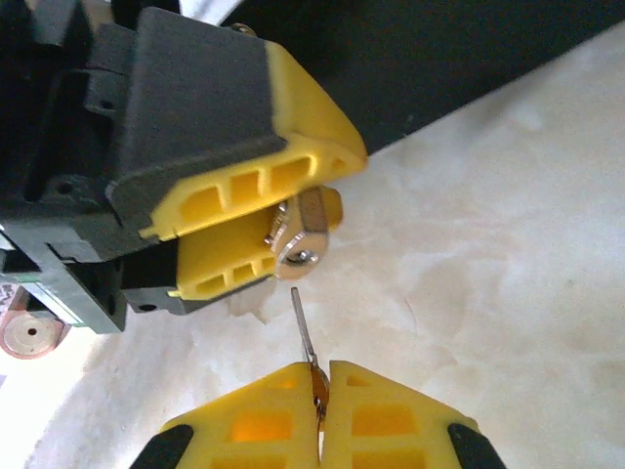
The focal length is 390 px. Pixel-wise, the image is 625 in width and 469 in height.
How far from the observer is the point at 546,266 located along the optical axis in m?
0.106

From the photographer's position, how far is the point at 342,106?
0.511ft

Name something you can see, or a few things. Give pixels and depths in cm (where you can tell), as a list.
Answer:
- thin grey metal key [304, 322]
- small brass padlock [305, 234]: 10.2 cm

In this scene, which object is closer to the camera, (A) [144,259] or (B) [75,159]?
(B) [75,159]

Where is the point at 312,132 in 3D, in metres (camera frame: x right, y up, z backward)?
(0.000, 0.025, -0.091)

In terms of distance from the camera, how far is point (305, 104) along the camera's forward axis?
0.095 m

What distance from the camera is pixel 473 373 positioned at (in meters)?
0.107

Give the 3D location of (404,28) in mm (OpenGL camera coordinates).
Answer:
(31, 70, -127)

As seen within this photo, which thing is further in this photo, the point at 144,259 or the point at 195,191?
the point at 144,259

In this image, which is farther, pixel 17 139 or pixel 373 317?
pixel 373 317

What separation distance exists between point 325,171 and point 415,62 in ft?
0.214

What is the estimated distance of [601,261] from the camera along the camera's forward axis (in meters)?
0.097

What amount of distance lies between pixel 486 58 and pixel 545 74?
21 mm

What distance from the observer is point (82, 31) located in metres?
0.096

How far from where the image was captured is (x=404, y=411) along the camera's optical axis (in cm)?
6.9

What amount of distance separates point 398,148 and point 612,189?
0.278 feet

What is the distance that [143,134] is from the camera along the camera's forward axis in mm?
77

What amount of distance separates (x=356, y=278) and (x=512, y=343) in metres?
0.063
